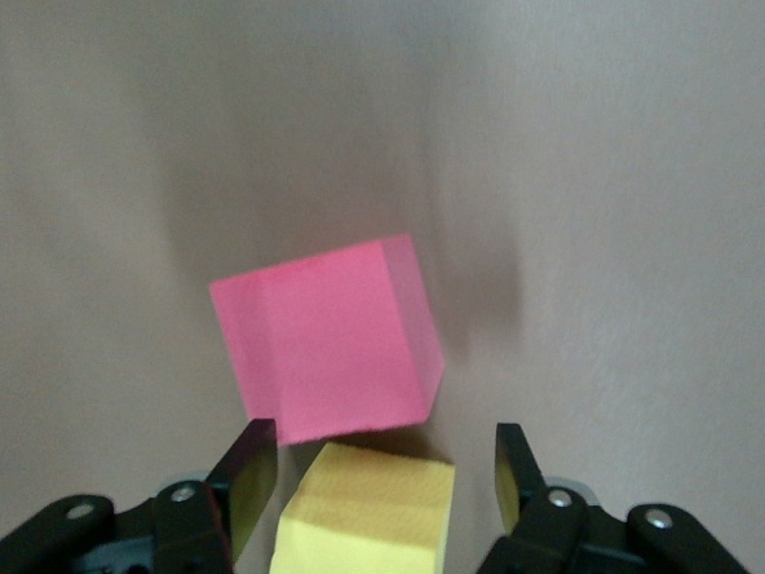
Input: Does the pink block at (x=331, y=338) lie to the left of the claw here?
Output: yes
Input: i'm wondering: would 20 millimeters forward leave the fingertips short of the yellow block at (x=368, y=512)?
Output: no
Input: To put the pink block at (x=331, y=338) at the yellow block at (x=368, y=512), which way in the frame must it move? Answer with up or down.
Output: down
